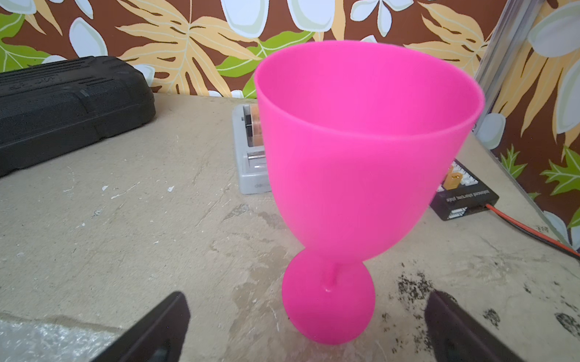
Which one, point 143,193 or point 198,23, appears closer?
point 143,193

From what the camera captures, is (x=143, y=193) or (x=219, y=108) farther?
(x=219, y=108)

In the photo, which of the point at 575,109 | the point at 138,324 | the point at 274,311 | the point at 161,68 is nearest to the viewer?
the point at 138,324

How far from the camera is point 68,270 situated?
0.221 m

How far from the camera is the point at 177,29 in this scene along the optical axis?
0.431 metres

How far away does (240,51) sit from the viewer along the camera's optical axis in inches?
17.43

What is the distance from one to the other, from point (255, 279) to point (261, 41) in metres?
0.377

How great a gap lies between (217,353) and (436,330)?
0.146 meters

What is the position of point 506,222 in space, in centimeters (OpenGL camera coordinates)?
(23.1, -4.0, -25.1)

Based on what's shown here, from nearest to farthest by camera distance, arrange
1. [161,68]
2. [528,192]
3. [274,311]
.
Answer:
1. [274,311]
2. [528,192]
3. [161,68]

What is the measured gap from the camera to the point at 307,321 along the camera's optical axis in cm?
18.7

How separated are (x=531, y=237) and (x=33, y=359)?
0.419m

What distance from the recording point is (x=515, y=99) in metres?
0.375

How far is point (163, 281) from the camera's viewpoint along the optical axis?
21.3 centimetres

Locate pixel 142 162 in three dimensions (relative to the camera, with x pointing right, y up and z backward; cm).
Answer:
(-18.4, 2.3, -32.0)

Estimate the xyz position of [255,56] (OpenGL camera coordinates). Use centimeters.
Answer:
(-6.3, 21.4, -44.6)

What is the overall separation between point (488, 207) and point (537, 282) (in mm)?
72

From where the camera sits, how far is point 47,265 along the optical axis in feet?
0.734

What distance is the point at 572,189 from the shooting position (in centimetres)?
28.5

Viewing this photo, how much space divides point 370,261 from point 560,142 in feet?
1.041

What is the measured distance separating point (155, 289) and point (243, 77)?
37.6cm

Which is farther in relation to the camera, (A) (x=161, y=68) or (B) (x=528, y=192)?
(A) (x=161, y=68)

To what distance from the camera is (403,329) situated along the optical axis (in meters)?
0.184
